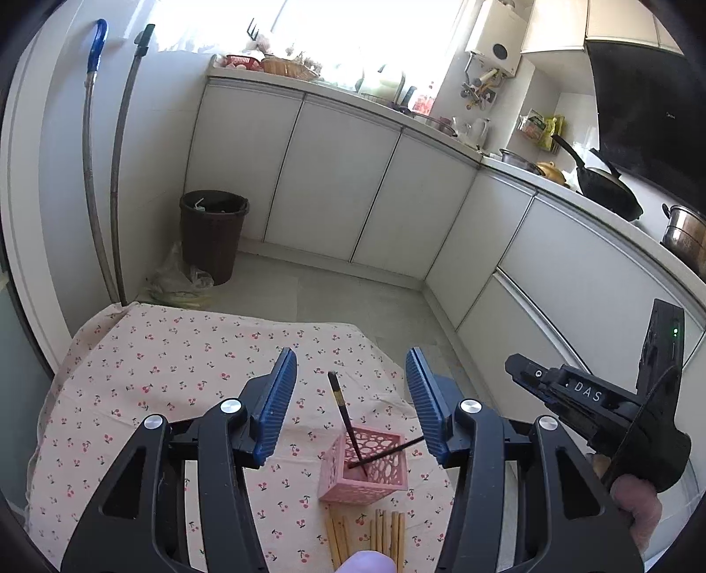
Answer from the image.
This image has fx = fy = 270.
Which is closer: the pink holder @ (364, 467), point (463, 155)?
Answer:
the pink holder @ (364, 467)
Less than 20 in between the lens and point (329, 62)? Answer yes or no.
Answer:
no
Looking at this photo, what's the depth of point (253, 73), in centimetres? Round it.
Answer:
72 cm
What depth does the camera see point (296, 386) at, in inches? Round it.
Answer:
16 in
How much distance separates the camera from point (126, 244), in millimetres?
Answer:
589 mm
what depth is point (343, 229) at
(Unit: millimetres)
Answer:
1161 mm
